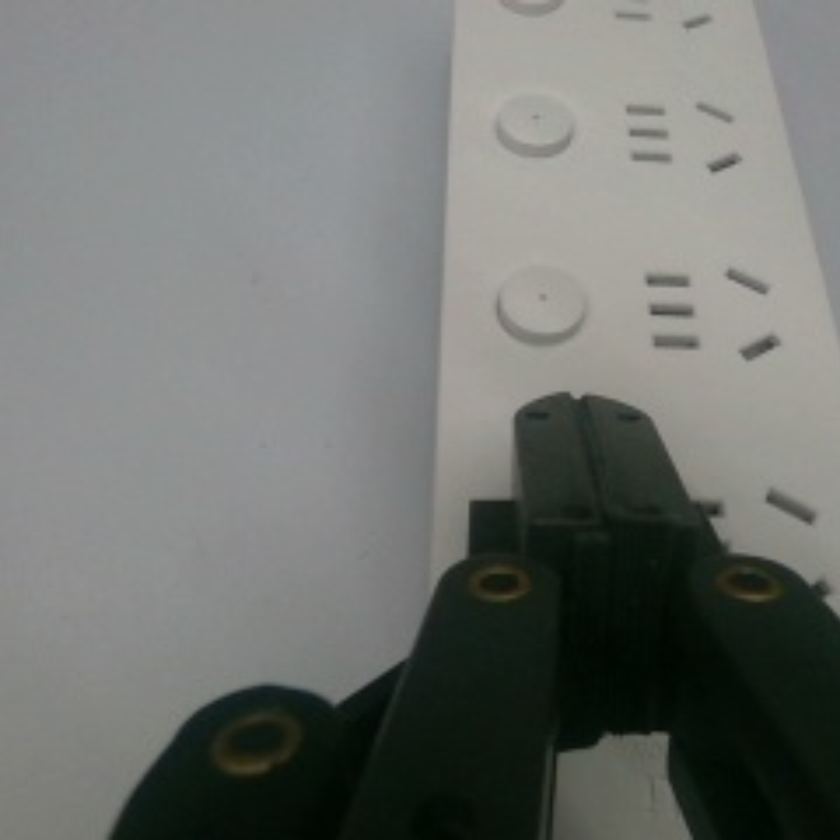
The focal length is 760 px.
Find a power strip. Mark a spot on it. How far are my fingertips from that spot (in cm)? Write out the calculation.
Where the fingertips would meet: at (549, 464), depth ~ 11.2 cm
Power strip: at (635, 285), depth ~ 13.0 cm
Ahead = object depth - fingertip depth = 13.0 - 11.2 = 1.8 cm
Right of the fingertips ~ 1.6 cm
Down from the fingertips ~ -2.9 cm
Distance = sqrt(ahead**2 + right**2 + down**2) = sqrt(1.8**2 + 1.6**2 + (-2.9)**2) = 3.8 cm
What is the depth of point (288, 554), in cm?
13.6
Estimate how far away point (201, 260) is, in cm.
16.6
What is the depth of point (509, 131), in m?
0.142
